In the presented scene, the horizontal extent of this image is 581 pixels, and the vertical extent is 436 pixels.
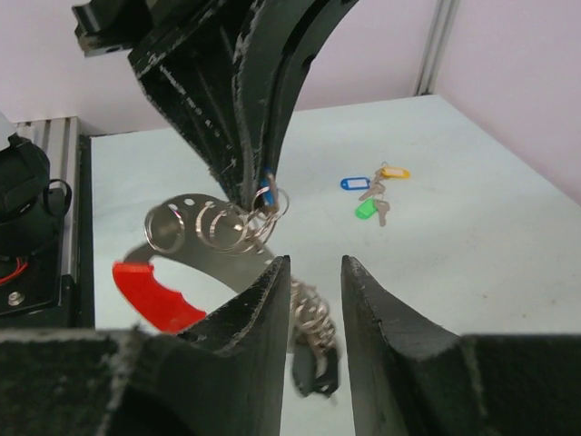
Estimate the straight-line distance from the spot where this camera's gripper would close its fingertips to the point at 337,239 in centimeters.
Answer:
37.5

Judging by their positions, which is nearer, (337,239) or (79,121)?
(337,239)

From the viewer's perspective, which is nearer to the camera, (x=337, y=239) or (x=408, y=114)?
(x=337, y=239)

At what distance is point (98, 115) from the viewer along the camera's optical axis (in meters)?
0.73

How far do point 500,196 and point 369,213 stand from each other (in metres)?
0.23

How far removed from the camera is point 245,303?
9.6 cm

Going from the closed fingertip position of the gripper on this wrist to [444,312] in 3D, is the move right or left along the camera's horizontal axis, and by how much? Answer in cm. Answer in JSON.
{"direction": "right", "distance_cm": 16.9}

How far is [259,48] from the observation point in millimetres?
128

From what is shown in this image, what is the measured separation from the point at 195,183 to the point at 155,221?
0.42m

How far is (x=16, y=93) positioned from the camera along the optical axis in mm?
661

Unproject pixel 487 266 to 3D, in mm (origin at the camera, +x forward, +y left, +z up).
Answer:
(495, -260, -64)

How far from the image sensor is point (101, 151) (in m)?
0.65

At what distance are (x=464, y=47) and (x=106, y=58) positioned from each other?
26.49 inches

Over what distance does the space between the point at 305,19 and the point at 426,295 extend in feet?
1.30

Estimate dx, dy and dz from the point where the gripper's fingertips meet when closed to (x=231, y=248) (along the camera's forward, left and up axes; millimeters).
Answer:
(47, 39, 3)

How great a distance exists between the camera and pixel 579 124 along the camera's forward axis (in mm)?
579

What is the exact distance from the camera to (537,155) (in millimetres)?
661

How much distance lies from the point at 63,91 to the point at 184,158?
0.25 meters

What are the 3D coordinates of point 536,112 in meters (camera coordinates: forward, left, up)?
(0.644, -0.427, 0.183)

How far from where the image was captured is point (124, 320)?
16.73 inches

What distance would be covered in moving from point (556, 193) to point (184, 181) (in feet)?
1.96

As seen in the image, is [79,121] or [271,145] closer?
[271,145]

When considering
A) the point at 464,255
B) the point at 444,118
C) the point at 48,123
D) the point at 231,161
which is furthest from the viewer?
the point at 444,118

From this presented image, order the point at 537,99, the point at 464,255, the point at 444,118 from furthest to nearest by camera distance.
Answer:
the point at 444,118
the point at 537,99
the point at 464,255

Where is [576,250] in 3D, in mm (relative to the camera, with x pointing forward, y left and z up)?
(520, -403, -46)

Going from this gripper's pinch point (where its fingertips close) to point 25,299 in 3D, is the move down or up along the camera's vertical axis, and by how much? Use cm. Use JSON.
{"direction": "down", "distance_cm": 6.8}

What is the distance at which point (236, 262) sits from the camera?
20.0cm
